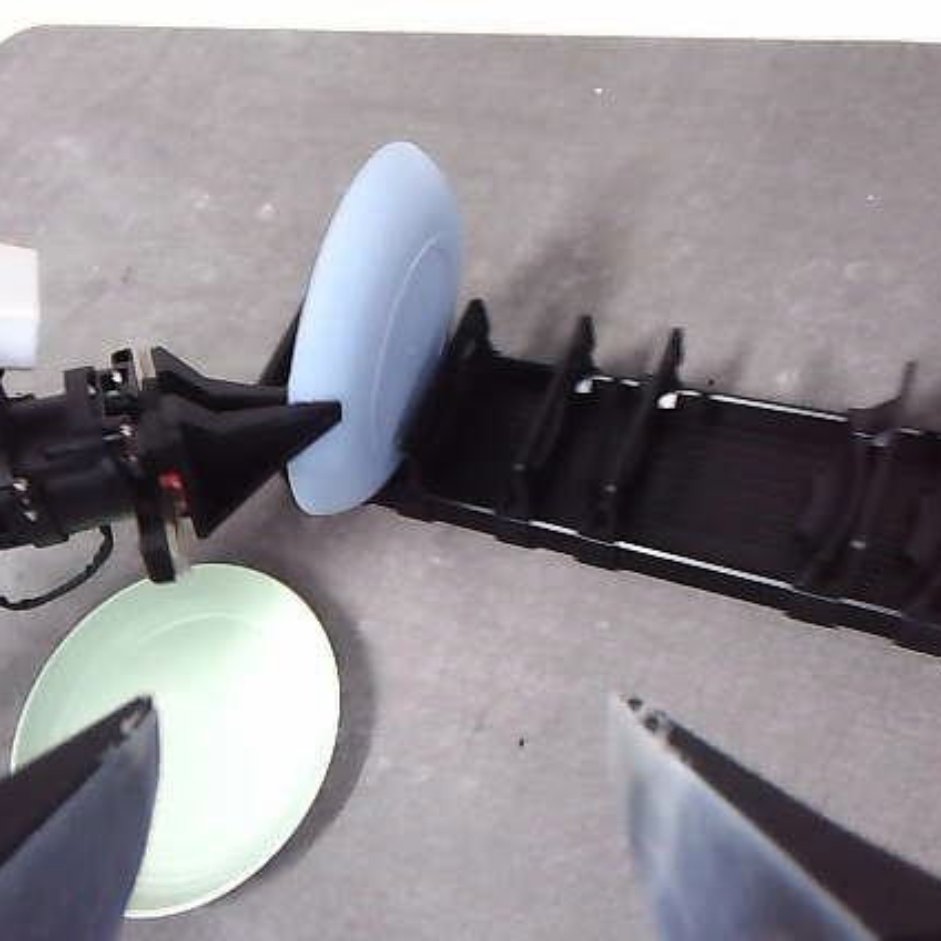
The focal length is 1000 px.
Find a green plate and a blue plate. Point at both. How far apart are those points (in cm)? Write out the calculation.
Green plate: at (198, 733), depth ≈ 57.6 cm
Blue plate: at (376, 311), depth ≈ 47.2 cm
Difference in the image plane ≈ 24.4 cm
Depth difference = 57.6 - 47.2 = 10.4 cm
Distance = sqrt(difference in the image plane^2 + depth difference^2) = sqrt(24.4^2 + 10.4^2) = 26.5 cm
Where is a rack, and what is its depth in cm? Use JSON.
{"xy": [720, 500], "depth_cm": 54.5}
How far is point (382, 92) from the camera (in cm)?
80.6
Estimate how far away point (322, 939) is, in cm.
50.3
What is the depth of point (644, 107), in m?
0.713
